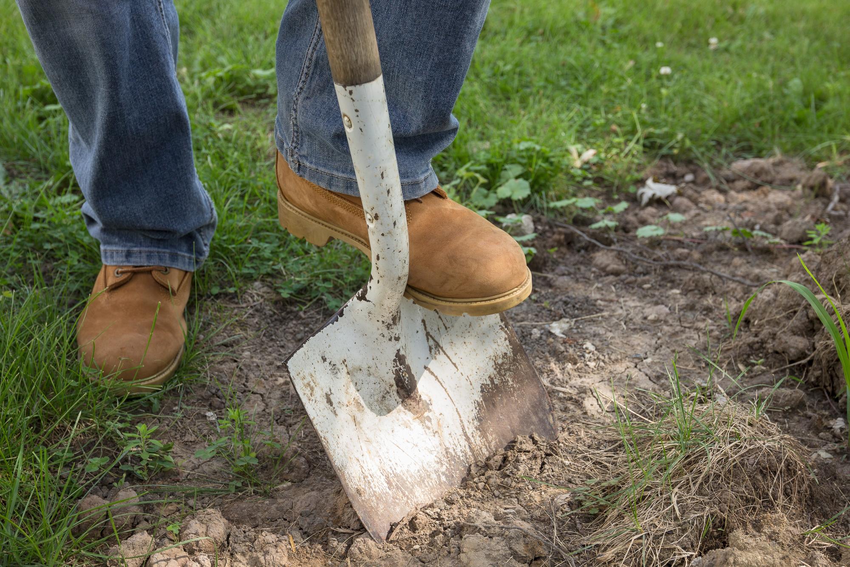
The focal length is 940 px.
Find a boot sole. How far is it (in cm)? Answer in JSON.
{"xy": [413, 294], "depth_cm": 95.1}
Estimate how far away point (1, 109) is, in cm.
140.9
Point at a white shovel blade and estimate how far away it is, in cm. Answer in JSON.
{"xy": [414, 402], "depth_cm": 95.1}
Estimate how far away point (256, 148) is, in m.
1.427
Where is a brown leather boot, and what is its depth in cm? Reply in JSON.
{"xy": [436, 244], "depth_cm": 93.9}
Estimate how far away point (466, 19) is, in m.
0.869
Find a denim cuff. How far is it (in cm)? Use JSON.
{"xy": [350, 182], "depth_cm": 93.4}
